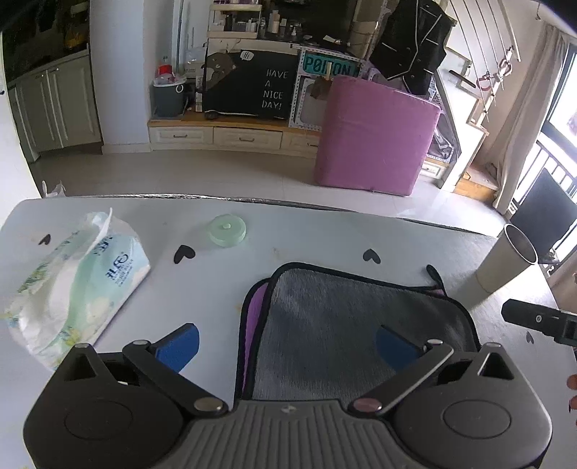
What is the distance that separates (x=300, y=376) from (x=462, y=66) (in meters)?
2.14

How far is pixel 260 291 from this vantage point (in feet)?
1.02

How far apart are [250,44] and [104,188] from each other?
4.372 feet

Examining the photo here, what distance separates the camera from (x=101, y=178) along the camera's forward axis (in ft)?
4.89

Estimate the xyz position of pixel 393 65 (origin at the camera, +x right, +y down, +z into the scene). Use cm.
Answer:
(66.2, -123.9, 125.8)

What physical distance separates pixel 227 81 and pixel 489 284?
72.36 inches

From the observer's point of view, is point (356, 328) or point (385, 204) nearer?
point (356, 328)

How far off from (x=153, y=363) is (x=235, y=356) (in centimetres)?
19.4

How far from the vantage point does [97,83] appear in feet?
4.01

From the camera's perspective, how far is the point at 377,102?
1.33 metres

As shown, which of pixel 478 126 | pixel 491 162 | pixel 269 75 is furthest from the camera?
pixel 491 162

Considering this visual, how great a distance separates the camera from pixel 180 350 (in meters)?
0.12

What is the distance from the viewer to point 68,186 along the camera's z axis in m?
1.41

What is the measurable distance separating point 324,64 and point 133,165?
1.46 metres

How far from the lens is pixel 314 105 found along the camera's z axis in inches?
61.71

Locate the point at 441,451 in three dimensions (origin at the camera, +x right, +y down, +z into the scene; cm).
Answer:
(3.2, 3.9, 3.9)

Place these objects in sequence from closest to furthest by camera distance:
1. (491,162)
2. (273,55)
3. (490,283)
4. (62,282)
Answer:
(62,282) < (490,283) < (273,55) < (491,162)

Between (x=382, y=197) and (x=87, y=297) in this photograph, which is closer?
(x=87, y=297)

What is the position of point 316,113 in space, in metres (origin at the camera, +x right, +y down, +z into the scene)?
(0.191, -1.013, 1.613)

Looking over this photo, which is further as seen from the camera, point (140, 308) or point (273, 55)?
point (273, 55)

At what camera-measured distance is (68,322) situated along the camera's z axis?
190 millimetres

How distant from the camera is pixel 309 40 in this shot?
1.44 metres

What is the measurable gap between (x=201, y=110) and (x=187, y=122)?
161mm
